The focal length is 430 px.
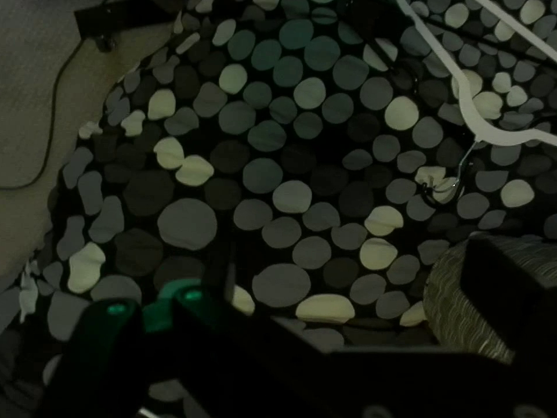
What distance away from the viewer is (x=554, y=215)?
0.702m

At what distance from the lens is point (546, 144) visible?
0.642 m

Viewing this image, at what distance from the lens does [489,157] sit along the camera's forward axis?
63.9 centimetres

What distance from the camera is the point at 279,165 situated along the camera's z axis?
1.973ft

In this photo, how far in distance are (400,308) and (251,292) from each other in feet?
0.794

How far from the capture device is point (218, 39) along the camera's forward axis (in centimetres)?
63.0

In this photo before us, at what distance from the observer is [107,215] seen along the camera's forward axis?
0.619 metres

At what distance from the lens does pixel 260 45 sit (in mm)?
605

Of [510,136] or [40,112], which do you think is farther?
[40,112]

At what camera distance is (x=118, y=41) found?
123.2 cm

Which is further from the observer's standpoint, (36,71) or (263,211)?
(36,71)

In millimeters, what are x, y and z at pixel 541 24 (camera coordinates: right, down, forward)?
(367, -258, 606)

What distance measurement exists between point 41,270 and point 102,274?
0.470 feet

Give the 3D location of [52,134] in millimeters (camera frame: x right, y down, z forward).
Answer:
(-695, -229, 1295)

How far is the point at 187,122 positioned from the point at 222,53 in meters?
0.114

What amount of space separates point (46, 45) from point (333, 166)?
1.061 metres

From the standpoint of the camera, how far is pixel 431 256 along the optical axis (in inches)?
26.14

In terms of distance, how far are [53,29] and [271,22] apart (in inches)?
36.38

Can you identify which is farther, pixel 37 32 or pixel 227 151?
pixel 37 32

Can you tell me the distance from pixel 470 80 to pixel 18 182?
1314 mm

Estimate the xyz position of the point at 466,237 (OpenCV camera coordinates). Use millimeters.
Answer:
(293, 45, 673)
